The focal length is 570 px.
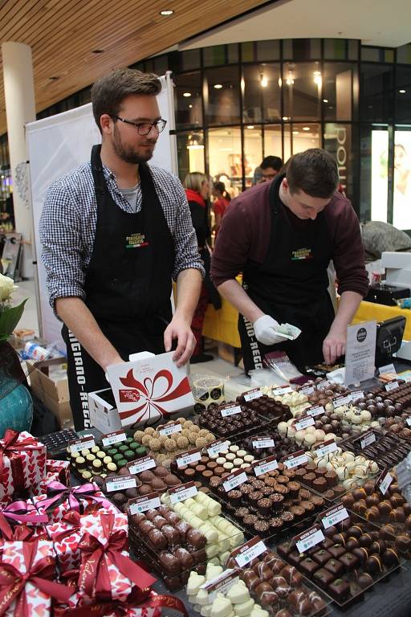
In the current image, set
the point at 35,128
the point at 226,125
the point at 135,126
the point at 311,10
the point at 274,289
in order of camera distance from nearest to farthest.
the point at 135,126 → the point at 274,289 → the point at 35,128 → the point at 311,10 → the point at 226,125

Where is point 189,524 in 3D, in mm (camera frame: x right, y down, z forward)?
(-37, 491, 1303)

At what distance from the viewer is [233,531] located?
4.26 feet

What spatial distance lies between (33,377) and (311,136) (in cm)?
908

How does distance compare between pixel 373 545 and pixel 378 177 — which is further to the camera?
pixel 378 177

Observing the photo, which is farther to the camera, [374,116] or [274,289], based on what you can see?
[374,116]

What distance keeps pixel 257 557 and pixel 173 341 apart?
1.05 metres

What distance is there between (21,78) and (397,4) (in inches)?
230

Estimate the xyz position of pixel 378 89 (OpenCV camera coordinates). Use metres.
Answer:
(3.54, -4.47, 11.70)

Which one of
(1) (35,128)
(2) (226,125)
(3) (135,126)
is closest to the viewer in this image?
(3) (135,126)

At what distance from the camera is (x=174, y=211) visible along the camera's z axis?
7.27ft

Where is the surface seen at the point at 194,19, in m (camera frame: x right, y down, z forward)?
(-0.16, -4.21, 8.34)

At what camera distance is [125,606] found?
933 mm

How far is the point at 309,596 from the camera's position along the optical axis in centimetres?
110

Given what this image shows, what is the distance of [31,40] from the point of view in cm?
880

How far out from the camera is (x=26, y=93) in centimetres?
927

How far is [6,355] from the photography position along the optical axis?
1723mm

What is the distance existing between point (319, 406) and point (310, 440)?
0.22 m

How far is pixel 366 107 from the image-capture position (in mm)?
11539

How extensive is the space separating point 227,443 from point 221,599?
605 mm

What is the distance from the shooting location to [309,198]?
2.24 meters

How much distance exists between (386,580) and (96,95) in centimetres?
166

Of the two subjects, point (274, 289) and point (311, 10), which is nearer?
point (274, 289)
